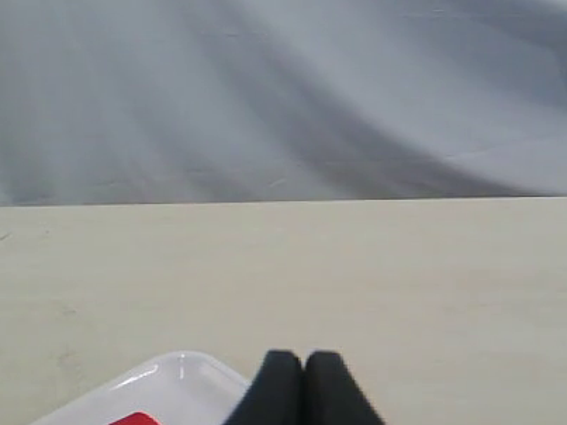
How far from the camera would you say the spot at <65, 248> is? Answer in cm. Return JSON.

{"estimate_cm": 65.7}

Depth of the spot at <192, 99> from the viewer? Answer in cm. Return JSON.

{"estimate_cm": 117.4}

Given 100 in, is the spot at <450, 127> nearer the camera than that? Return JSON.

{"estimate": true}

